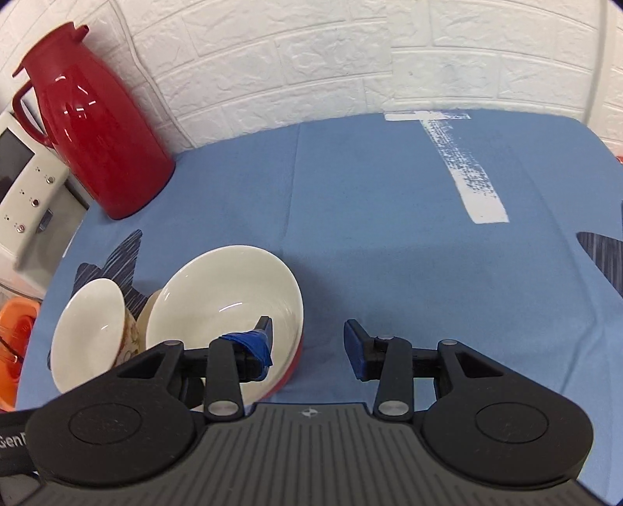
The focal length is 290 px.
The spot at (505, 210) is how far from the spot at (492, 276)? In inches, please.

Around 3.0 inches, point to point.

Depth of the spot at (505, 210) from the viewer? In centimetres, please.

22.4 centimetres from the camera.

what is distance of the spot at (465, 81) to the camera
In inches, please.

Its depth is about 12.0 inches.

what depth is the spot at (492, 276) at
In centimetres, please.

Close to 19.3 centimetres.

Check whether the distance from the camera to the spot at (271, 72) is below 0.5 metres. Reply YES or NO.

YES

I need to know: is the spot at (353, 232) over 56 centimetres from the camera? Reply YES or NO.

NO

